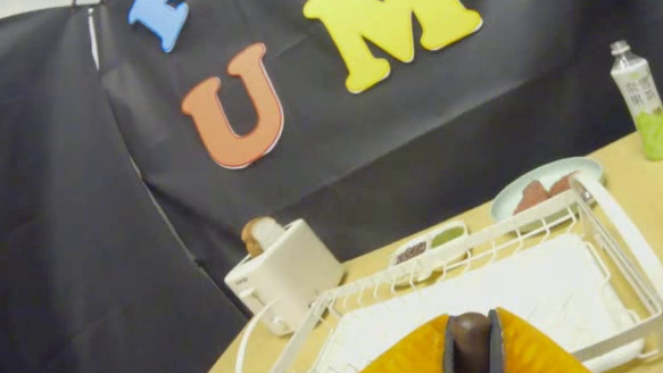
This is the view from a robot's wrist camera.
[request] What's the camera depth reading for the pale plate at pixel (512, 199)?
[reply] 58.2 centimetres
[request] Between the white appliance at pixel (286, 271) and the white rack at pixel (522, 281), what's closest to the camera?
[reply] the white rack
[request] depth from camera for point (417, 40)
[reply] 73.7 centimetres
[request] Estimate the depth separation of point (379, 254) relative to the green bottle at pixel (644, 98).
[reply] 48.2 centimetres
[request] distance from camera to point (612, 132)?
[reply] 61.2 centimetres
